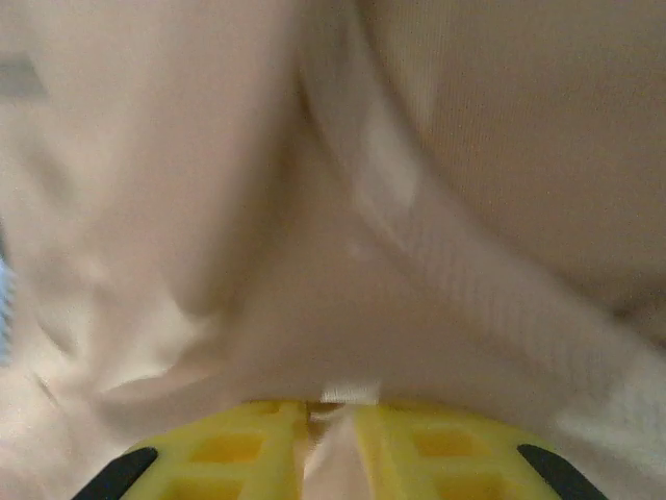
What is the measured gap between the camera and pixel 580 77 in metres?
0.062

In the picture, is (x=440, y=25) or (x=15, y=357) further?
(x=15, y=357)

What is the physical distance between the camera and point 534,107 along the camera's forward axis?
0.064m

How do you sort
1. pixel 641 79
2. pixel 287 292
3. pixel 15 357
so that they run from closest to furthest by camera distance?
pixel 641 79, pixel 287 292, pixel 15 357

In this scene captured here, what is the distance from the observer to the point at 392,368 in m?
0.081

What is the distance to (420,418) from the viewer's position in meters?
0.074

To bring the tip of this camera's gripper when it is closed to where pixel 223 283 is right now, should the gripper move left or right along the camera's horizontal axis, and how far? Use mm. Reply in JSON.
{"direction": "left", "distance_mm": 25}

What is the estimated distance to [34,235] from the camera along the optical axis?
94 mm

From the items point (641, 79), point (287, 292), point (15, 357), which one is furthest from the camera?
point (15, 357)

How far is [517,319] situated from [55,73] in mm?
101

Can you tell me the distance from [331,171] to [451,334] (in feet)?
0.126

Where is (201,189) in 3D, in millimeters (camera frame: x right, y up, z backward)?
(-26, 12, -81)

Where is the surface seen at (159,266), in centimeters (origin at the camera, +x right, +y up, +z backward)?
(-3.8, -0.3, -8.9)

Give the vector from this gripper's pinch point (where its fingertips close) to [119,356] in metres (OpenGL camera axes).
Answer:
(-0.054, 0.009, -0.006)

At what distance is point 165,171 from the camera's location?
0.081 metres

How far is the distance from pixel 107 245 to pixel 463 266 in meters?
0.076

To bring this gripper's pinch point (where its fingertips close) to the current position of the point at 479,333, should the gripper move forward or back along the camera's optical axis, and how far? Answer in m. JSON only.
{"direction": "back", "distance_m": 0.017}

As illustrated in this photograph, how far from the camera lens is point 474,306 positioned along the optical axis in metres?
0.074

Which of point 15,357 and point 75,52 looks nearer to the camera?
point 75,52

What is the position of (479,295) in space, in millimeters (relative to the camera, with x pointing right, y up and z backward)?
(26, -8, -73)

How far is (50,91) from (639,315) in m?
0.119

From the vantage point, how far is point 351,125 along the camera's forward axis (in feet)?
0.233

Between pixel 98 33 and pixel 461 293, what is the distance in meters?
0.083

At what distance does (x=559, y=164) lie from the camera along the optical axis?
66 mm

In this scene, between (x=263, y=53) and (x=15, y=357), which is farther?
(x=15, y=357)

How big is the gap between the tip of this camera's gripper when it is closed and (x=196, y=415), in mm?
35

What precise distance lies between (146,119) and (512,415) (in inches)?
3.61
